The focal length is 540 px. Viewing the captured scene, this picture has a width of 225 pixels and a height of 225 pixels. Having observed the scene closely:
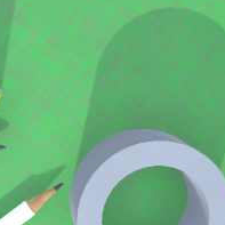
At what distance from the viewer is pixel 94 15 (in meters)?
0.40

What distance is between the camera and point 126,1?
0.40 meters

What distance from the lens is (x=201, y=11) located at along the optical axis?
16.37 inches

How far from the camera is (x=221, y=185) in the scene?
0.39 metres

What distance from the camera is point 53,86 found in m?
0.40

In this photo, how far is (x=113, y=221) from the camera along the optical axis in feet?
1.40
